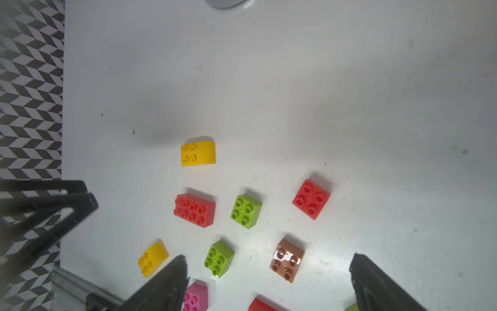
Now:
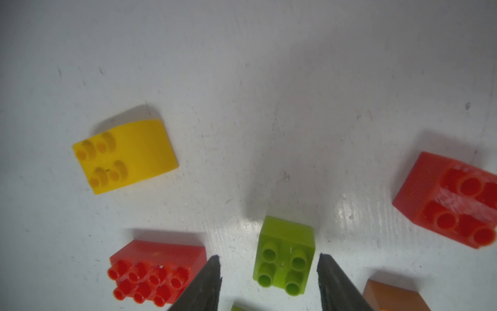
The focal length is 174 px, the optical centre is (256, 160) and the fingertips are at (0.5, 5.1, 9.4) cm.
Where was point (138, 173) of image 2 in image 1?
[200, 161]
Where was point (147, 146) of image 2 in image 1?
[206, 151]
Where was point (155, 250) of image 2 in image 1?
[195, 198]
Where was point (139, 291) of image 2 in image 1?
[184, 212]
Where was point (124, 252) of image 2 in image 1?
[182, 195]
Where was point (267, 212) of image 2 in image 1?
[245, 192]
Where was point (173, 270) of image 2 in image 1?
[199, 206]
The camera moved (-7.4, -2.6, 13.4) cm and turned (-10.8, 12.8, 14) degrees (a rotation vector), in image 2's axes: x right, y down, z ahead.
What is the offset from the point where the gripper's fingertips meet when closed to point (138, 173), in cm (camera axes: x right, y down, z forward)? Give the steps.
Same point in image 1: (200, 161)
Lens distortion: small
With the camera's turn undone = (200, 161) rotated by (10.8, -12.8, -14) degrees = (150, 147)
Shift in y = 147 - 173 = -26 px
Pixels from centre = 147 - 160 = -13 px
Depth = (focal length · move down - pixels from centre · move ahead) / shift = (174 · (-2.6) - (-13) · 13.4) / (-26) = (-452.4 - (-174.2)) / (-26) = -278.2 / (-26) = 10.7 cm
Right of the camera = (x - centre x) · depth / focal length = (138 - 256) · 10.7 / 174 = -7.3 cm
Down from the camera = (y - centre y) · depth / focal length = (173 - 160) · 10.7 / 174 = 0.8 cm
From the fingertips = (right, down, depth) - fingertips = (-7.3, 0.8, 10.7) - (0.5, 5.1, 9.4) = (-7.8, -4.3, 1.3) cm
Would closing now pinch that exact spot? no
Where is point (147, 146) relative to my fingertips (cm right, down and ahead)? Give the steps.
Same point in image 1: (206, 151)
Lens distortion: small, but non-square pixels can throw off triangulation
Estimated depth ≈ 10.3 cm
Right of the camera = (x - centre x) · depth / focal length = (147 - 256) · 10.3 / 174 = -6.5 cm
Down from the camera = (y - centre y) · depth / focal length = (146 - 160) · 10.3 / 174 = -0.8 cm
From the fingertips = (right, down, depth) - fingertips = (-6.5, -0.8, 10.3) - (0.5, 5.1, 9.4) = (-7.0, -5.9, 0.9) cm
Would closing now pinch that exact spot? no
